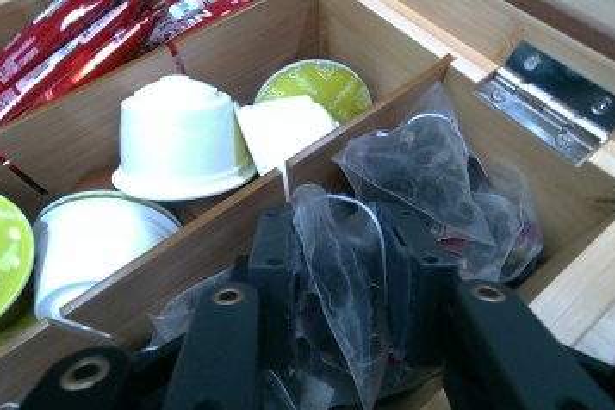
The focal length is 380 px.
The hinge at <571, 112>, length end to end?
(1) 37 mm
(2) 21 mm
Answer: (1) 37 mm
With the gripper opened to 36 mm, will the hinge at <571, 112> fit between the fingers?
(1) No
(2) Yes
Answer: (2) Yes
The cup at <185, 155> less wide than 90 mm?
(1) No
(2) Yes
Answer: (2) Yes
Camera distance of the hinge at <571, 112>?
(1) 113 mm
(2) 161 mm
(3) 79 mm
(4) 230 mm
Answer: (1) 113 mm
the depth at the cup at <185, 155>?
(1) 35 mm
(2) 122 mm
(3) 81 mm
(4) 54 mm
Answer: (2) 122 mm
